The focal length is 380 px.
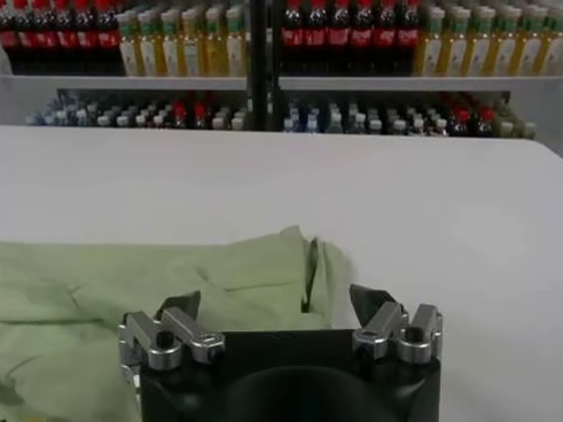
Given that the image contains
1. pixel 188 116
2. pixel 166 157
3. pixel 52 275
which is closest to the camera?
pixel 52 275

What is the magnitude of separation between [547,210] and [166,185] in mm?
440

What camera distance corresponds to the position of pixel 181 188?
0.46 meters

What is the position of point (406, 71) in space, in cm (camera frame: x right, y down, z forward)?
(40.2, -44.9, 124.1)

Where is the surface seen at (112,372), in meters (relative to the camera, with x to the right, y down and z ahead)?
(-0.113, 0.108, 0.248)

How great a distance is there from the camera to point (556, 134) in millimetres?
1355

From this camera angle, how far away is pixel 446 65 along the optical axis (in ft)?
3.95

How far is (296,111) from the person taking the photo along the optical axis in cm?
140.6

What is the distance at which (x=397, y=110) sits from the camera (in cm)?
142.8

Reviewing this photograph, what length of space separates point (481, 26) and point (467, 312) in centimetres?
114.9

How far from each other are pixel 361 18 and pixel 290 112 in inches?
15.14

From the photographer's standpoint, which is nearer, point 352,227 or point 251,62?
point 352,227

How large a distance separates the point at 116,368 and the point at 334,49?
46.38 inches

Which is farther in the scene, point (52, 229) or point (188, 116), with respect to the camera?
point (188, 116)

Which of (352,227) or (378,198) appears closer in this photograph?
(352,227)

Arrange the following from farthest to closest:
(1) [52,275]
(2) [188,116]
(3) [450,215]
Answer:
(2) [188,116] → (3) [450,215] → (1) [52,275]

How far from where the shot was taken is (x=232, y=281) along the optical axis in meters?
0.33

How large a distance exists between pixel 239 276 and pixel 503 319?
0.699 ft

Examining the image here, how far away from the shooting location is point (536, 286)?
1.074 feet

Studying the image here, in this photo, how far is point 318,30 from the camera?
1.18 meters

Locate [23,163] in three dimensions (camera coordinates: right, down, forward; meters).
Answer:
(-0.364, -0.067, 0.520)

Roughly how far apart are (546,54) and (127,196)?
4.260 feet

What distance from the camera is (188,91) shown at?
1461mm
